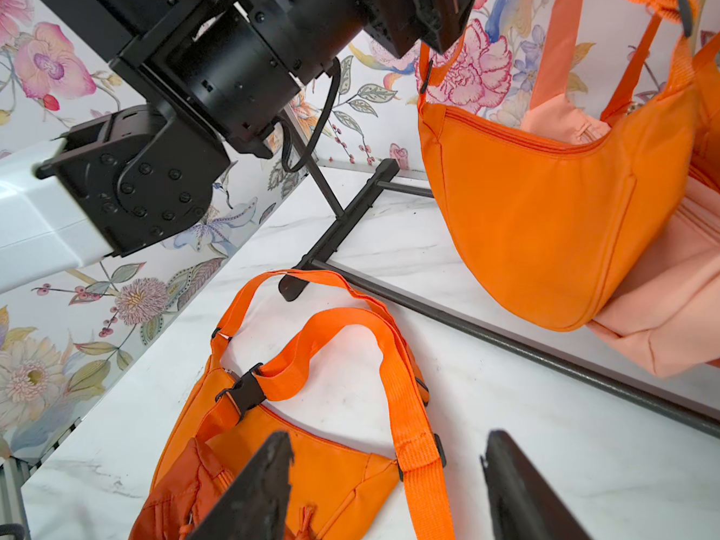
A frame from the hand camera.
Q: If the dark plastic buckle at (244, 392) is the target, which direction of camera turn would correct the aim, left or right?
A) right B) left
A: B)
Q: Panning which way, left or right, would bring the dark plastic buckle through the centre of the view before it exits?
A) left B) right
A: A)
